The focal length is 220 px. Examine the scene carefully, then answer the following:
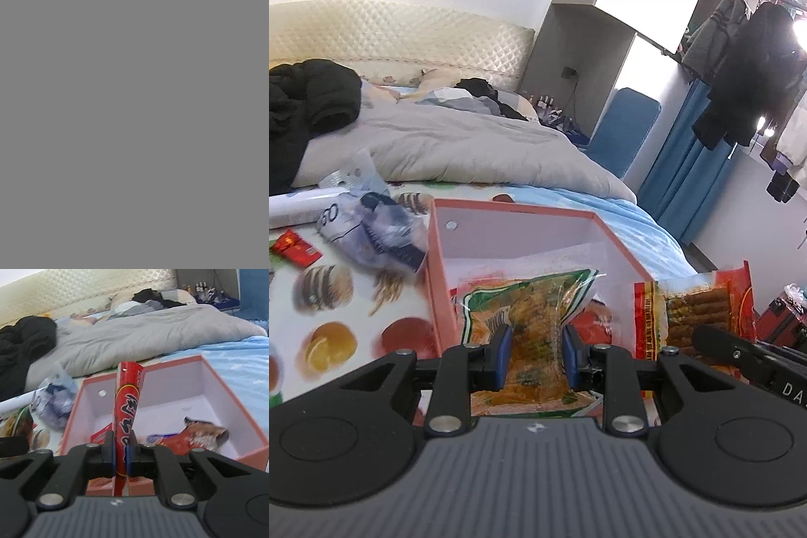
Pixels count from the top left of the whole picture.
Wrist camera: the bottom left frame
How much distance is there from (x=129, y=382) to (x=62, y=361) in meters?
0.750

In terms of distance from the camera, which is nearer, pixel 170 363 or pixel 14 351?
pixel 170 363

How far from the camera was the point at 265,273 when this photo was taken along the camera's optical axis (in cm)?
122.0

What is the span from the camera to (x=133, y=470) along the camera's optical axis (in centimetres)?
10.0

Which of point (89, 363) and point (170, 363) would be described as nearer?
point (170, 363)

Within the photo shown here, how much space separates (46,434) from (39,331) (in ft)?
1.653

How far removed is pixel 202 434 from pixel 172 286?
1.892 meters

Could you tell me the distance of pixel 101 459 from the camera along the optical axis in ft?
0.315

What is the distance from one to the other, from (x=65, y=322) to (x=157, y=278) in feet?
3.537

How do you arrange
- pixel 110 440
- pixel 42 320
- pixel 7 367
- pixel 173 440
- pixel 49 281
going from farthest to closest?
pixel 49 281 → pixel 42 320 → pixel 7 367 → pixel 173 440 → pixel 110 440

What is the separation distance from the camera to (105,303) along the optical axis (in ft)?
6.132

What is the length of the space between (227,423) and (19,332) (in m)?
0.967

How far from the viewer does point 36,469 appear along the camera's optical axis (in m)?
0.073

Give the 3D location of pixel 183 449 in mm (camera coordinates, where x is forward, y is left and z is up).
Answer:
(357, -80, -75)

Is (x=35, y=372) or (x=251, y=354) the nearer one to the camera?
(x=251, y=354)

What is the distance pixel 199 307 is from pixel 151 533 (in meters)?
1.243

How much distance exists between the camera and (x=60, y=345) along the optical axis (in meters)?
0.902

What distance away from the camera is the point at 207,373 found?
0.514 metres

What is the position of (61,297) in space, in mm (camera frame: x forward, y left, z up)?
(1785, 652, 947)

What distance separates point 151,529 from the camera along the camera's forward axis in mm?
49

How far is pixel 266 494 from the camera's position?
5.7 centimetres

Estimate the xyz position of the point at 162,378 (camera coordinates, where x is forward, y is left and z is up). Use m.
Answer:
(0.562, -0.071, 0.063)

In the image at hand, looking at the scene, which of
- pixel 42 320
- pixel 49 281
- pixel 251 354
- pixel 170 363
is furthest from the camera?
pixel 49 281
